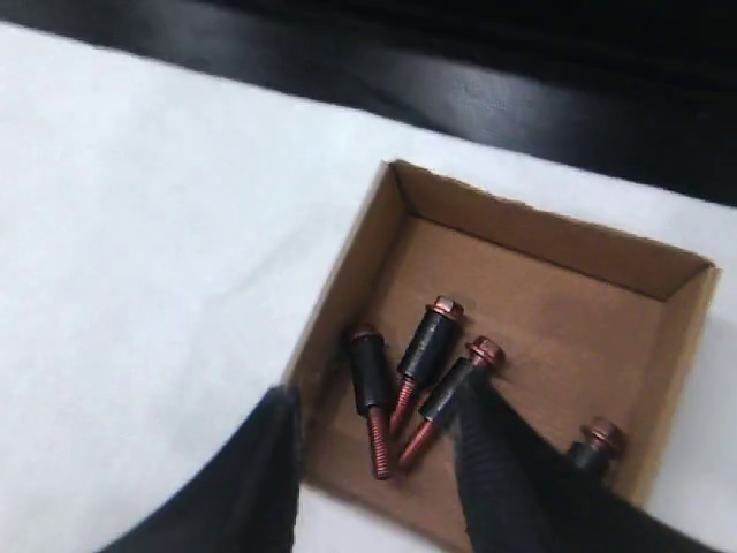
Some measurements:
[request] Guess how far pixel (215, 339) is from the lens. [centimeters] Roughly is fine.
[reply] roughly 36 cm
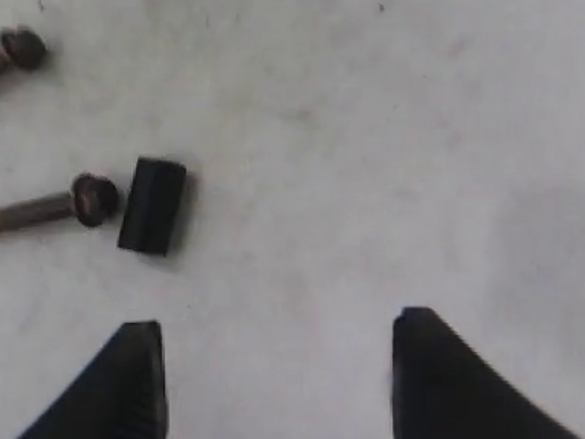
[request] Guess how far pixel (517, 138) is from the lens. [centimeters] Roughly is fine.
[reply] roughly 21 cm
